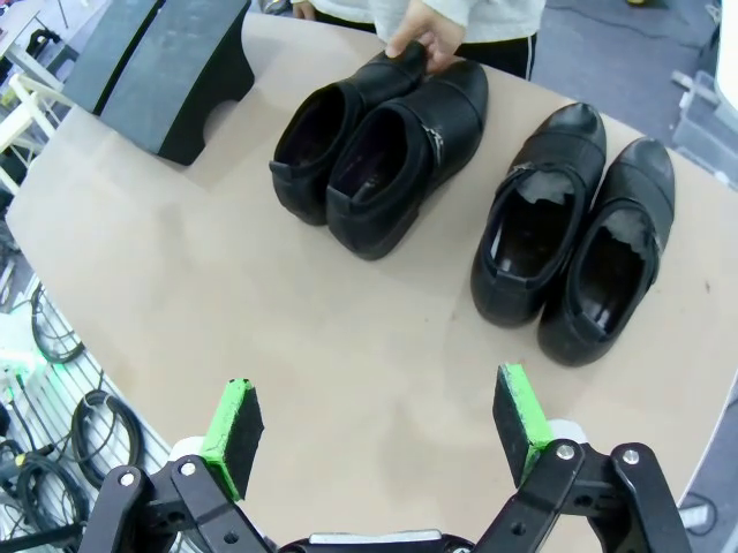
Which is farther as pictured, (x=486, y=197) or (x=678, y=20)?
(x=678, y=20)

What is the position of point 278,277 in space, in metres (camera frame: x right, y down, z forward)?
(-0.099, -0.012, 0.446)

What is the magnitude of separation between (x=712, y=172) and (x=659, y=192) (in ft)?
4.100

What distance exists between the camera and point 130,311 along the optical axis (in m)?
0.482

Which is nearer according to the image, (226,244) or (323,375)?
(323,375)

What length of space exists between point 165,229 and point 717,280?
667 mm

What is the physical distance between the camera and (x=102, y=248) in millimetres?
529

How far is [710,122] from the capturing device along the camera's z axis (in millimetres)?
1187

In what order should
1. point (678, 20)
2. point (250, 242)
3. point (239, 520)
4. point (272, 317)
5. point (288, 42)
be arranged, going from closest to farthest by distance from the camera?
1. point (239, 520)
2. point (272, 317)
3. point (250, 242)
4. point (288, 42)
5. point (678, 20)

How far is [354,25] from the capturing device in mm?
567

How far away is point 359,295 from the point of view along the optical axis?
41.9 cm

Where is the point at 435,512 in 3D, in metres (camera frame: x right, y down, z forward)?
(0.059, 0.205, 0.343)

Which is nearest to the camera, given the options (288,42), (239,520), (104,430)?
(239,520)

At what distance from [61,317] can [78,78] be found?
482 millimetres

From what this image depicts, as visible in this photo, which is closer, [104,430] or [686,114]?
[104,430]

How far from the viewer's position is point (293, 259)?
0.447 m

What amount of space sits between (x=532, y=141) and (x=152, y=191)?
1.633ft

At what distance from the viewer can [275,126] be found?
0.511m

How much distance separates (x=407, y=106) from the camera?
363mm

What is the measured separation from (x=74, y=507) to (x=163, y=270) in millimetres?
513

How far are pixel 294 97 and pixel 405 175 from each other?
0.263 m

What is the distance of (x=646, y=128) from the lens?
1284mm

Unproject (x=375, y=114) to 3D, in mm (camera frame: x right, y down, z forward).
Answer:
(5, -160, 363)
